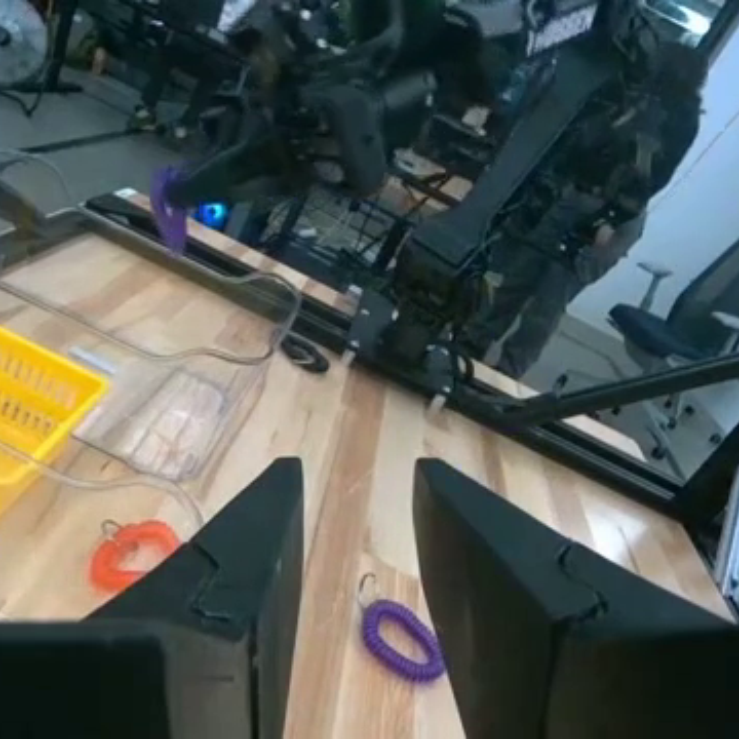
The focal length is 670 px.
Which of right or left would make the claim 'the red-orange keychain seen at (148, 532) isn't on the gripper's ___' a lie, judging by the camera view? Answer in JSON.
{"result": "left"}
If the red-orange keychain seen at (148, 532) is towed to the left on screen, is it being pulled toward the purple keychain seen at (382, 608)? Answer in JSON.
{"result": "no"}
